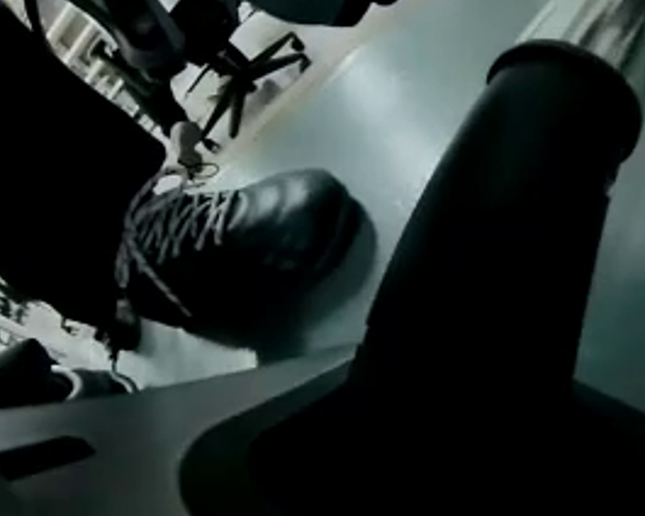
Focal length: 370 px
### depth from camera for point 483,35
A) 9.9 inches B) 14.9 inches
A) 9.9 inches

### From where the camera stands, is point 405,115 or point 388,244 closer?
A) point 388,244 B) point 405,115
A) point 388,244

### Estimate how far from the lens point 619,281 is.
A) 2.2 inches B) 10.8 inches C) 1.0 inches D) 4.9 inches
D) 4.9 inches

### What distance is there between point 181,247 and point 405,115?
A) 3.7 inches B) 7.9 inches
B) 7.9 inches

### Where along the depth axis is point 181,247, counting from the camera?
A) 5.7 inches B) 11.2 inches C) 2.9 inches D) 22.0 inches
B) 11.2 inches

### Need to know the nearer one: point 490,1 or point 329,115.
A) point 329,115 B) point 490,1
B) point 490,1

